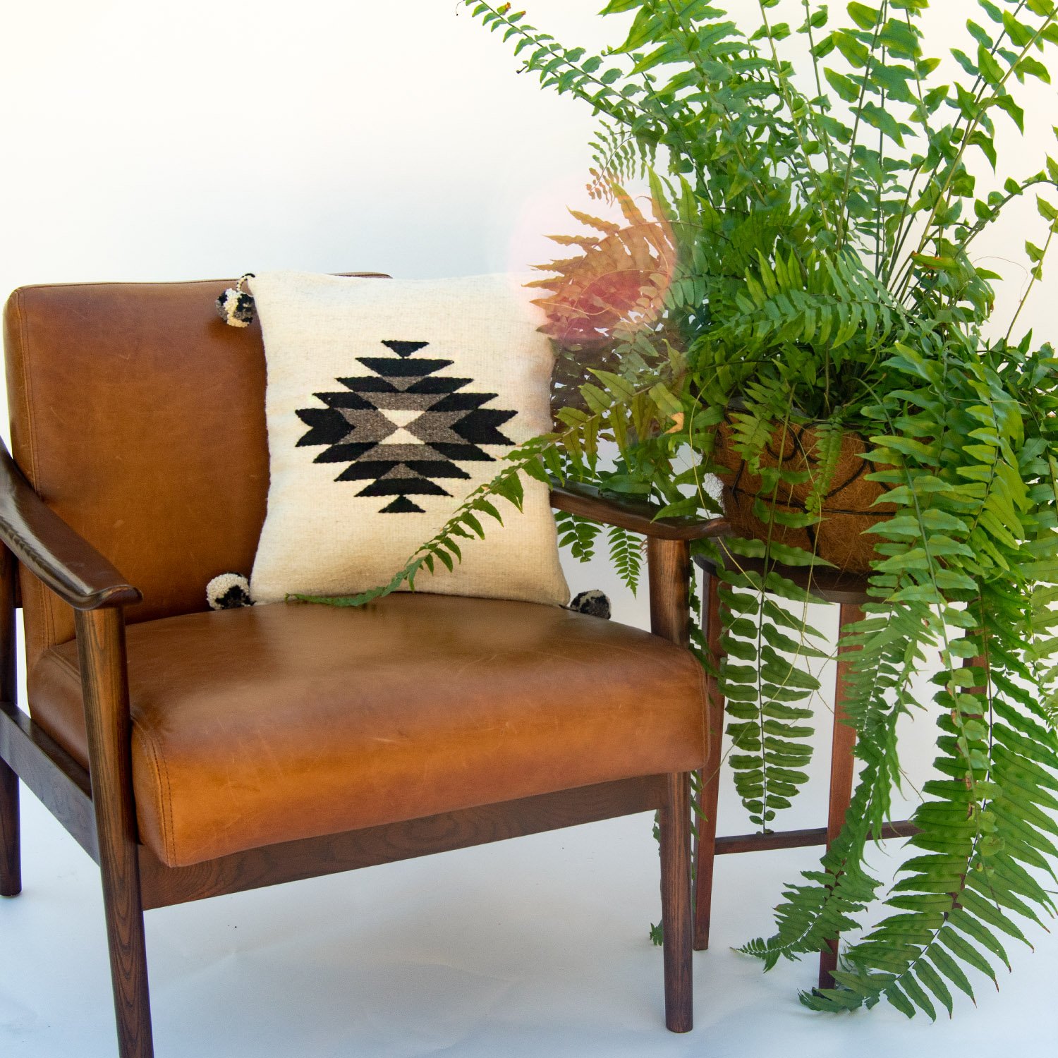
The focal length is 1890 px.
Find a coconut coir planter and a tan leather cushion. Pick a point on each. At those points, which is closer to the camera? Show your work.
Coconut coir planter: at (793, 497), depth ≈ 201.9 cm
Tan leather cushion: at (378, 716), depth ≈ 183.0 cm
Comparison: 183.0 < 201.9
Answer: tan leather cushion
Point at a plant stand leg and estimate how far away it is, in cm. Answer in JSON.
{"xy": [838, 771], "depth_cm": 208.0}
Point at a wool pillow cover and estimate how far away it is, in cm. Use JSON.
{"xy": [399, 434], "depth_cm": 219.1}
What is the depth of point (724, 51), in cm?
194.6
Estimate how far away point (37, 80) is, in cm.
259.3
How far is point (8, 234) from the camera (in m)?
2.631
